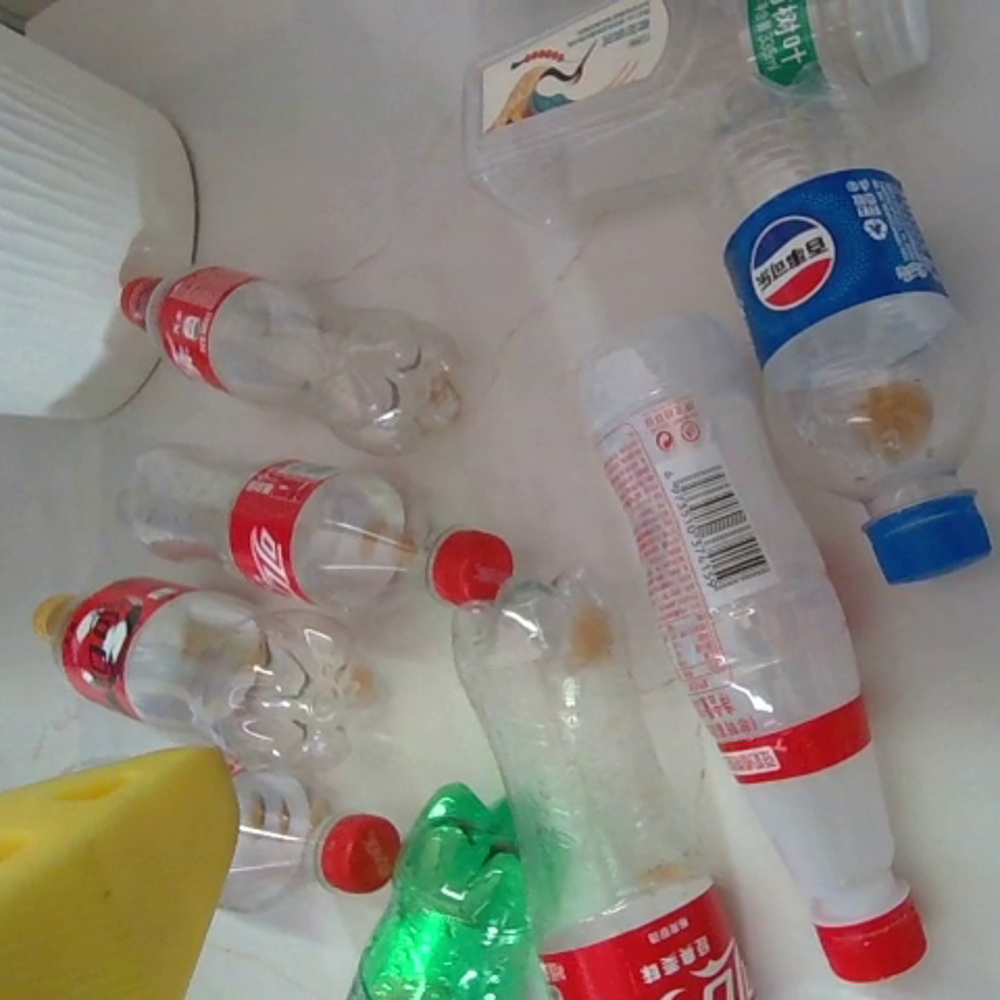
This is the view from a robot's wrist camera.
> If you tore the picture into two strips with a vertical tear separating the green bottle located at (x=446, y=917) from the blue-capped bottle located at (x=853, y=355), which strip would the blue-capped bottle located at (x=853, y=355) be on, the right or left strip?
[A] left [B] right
B
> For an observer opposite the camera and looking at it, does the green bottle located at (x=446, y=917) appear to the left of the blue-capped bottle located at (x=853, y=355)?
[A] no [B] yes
A
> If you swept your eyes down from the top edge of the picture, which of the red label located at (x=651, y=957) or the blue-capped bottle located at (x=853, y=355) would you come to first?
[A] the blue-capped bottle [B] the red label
A
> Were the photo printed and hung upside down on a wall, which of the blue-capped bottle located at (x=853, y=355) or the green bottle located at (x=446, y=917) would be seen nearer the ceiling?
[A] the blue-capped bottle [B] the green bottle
B
